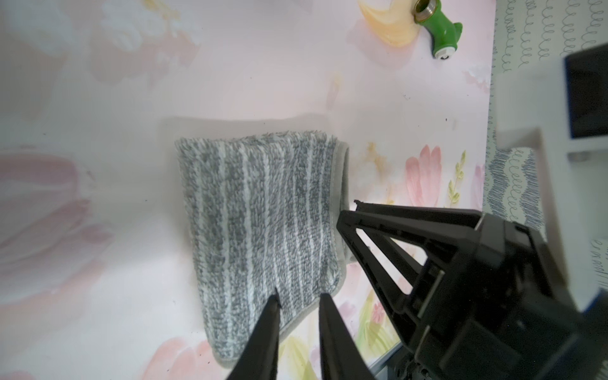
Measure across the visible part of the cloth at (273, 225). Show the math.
Actual size ≈ 14.2 cm
Edges: (260, 135), (290, 330)
Apparent size = √((290 - 260)² + (330 - 135)²) = 197 px
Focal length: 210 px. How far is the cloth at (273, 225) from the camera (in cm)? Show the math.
Depth = focal length · actual size / apparent size = 210 · 14.2 / 197 = 15.1 cm
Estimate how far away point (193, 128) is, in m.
0.133
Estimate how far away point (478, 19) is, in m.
0.355
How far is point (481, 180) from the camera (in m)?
0.420
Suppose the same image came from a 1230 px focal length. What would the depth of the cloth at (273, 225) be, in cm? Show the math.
Depth = focal length · actual size / apparent size = 1230 · 14.2 / 197 = 88.7 cm
